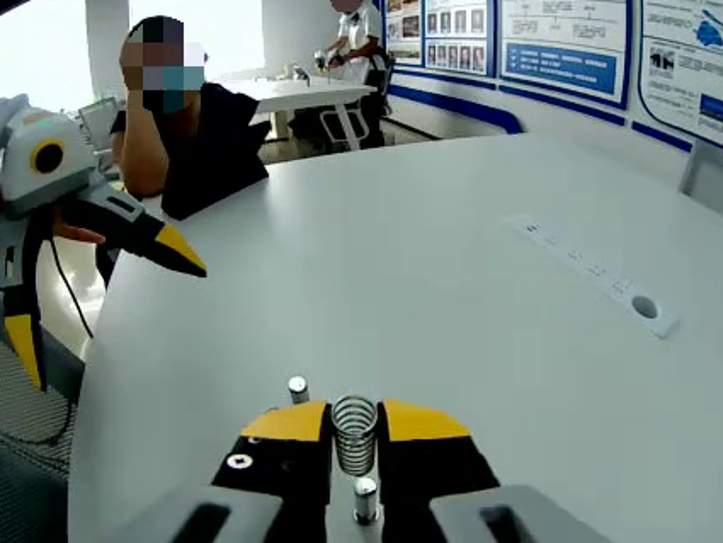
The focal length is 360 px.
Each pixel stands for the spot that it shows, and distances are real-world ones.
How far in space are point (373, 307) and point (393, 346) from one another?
5.7 centimetres

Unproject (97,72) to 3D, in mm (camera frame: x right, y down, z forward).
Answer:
(-3191, -2291, 2945)

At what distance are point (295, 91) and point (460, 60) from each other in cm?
165.7

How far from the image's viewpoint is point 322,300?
377 millimetres

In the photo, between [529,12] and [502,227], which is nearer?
[502,227]

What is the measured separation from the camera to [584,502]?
17.5cm

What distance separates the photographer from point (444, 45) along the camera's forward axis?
2.87 metres

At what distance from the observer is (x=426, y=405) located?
10.41 inches

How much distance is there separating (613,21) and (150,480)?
2.54 m

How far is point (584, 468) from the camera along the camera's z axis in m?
0.20

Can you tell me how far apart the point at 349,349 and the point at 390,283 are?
0.11m

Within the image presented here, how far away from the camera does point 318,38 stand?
3.78 meters

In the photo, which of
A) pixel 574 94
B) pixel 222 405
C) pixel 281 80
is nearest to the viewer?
pixel 222 405

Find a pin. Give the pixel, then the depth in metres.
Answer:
(363,497), 0.157 metres

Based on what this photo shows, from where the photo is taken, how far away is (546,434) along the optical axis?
0.23m

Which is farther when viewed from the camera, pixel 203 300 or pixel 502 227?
pixel 502 227

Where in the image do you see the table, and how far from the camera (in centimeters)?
[521,324], 33.3 centimeters

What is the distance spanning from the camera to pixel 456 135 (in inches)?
126.65

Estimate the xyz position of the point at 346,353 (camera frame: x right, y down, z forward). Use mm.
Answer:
(-13, 73, 315)
